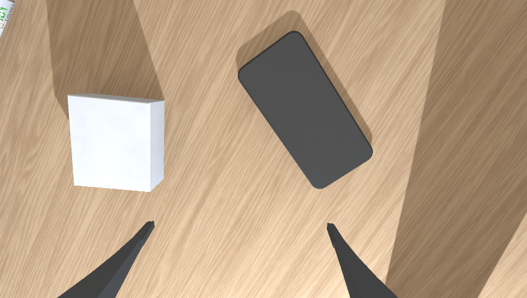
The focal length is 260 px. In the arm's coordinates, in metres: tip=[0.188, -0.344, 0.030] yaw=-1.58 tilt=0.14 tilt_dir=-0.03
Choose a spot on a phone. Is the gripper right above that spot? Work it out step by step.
Phone: at (305, 110)
Spot straight below the gripper: (250, 160)
Offset right in the picture ≈ 0.053 m
Offset up in the picture ≈ 0.053 m
Picture right, in the arm's axes = (cos(yaw), sin(yaw)) = (cos(-1.58), sin(-1.58)) = (-0.009, -1.000)
Picture up, in the arm's axes = (-sin(yaw), cos(yaw)) = (1.000, -0.009)
Move = offset right · picture right + offset up · picture up = 0.053 · (-0.009, -1.000) + 0.053 · (1.000, -0.009) = (0.053, -0.053) m
New position = tip + move = (0.188, -0.344) + (0.053, -0.053) = (0.241, -0.397) m
Length of the move = √(0.053² + (-0.053)²) = 0.075 m
Lined up (within 0.02 m)? 0.075 ≥ 0.02, so no
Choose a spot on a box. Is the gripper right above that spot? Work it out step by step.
Box: at (117, 141)
Spot straight below the gripper: (250, 160)
Offset right in the picture ≈ -0.114 m
Offset up in the picture ≈ 0.027 m
Picture right, in the arm's axes = (cos(yaw), sin(yaw)) = (cos(-1.58), sin(-1.58)) = (-0.009, -1.000)
Picture up, in the arm's axes = (-sin(yaw), cos(yaw)) = (1.000, -0.009)
Move = offset right · picture right + offset up · picture up = -0.114 · (-0.009, -1.000) + 0.027 · (1.000, -0.009) = (0.028, 0.114) m
New position = tip + move = (0.188, -0.344) + (0.028, 0.114) = (0.216, -0.230) m
Length of the move = √(0.028² + 0.114²) = 0.117 m
Lined up (within 0.02 m)? 0.117 ≥ 0.02, so no
